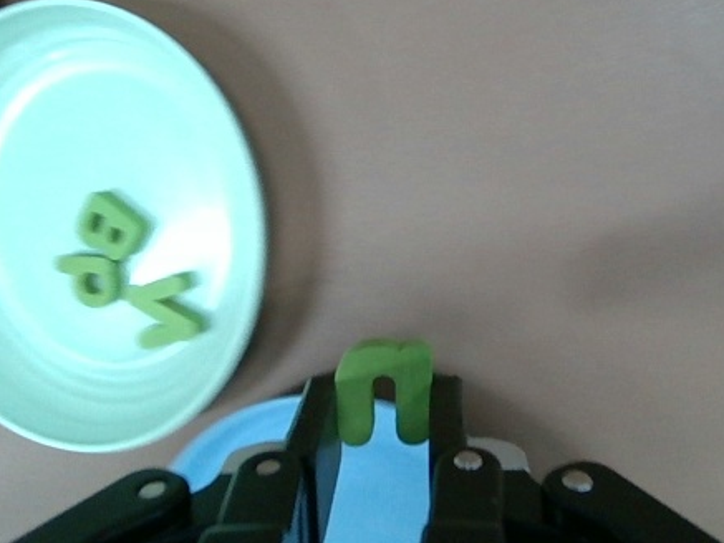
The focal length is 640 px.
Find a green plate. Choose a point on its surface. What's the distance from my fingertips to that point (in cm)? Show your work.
Where the fingertips would meet: at (383, 409), depth: about 16.4 cm
Green plate: at (63, 100), depth: about 29.7 cm
Ahead = object depth - fingertip depth = 29.7 - 16.4 = 13.3 cm
Right of the fingertips: about -15.8 cm
Down from the fingertips: about -9.5 cm
Total distance = sqrt(ahead^2 + right^2 + down^2) = sqrt(13.3^2 + (-15.8)^2 + (-9.5)^2) = 22.7 cm
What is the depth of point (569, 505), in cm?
10.3
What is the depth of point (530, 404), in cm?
25.3
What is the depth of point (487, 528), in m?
0.09
